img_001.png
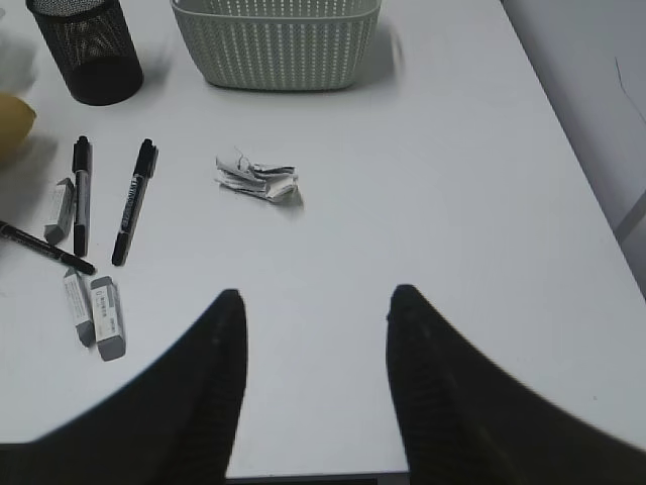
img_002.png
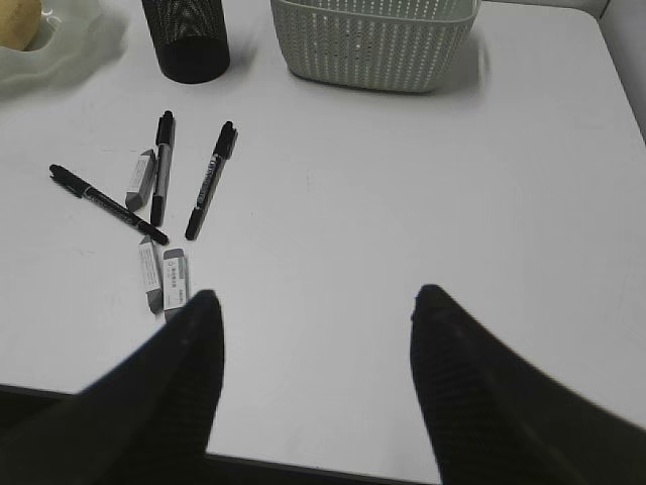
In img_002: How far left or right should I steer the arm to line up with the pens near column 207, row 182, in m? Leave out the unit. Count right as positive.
-0.09
